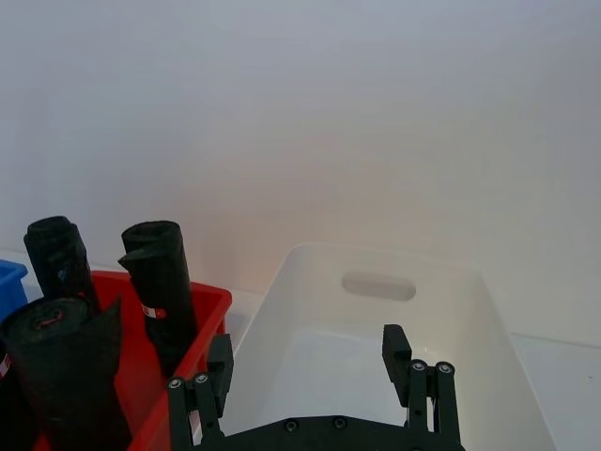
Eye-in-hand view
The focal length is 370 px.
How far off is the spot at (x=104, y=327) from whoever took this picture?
22.0 cm
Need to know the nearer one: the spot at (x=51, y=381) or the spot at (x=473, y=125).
the spot at (x=51, y=381)
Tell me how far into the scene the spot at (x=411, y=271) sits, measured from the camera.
38.4 cm
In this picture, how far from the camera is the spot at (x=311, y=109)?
38.6 cm
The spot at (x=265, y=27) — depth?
36.2 cm
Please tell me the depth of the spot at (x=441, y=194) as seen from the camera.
39.4 cm
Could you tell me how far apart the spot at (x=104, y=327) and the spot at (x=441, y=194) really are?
33.4 cm
